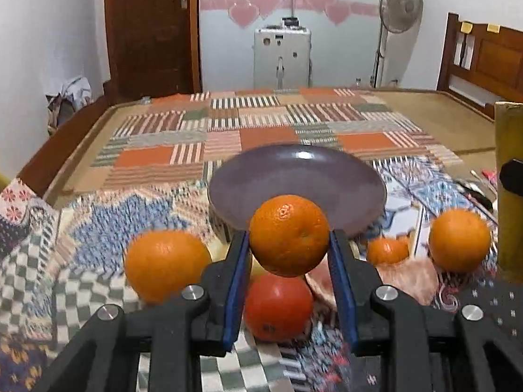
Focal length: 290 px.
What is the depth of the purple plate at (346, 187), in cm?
32.1
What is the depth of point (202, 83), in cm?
207.5
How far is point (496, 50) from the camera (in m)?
1.138
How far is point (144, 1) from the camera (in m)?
2.081
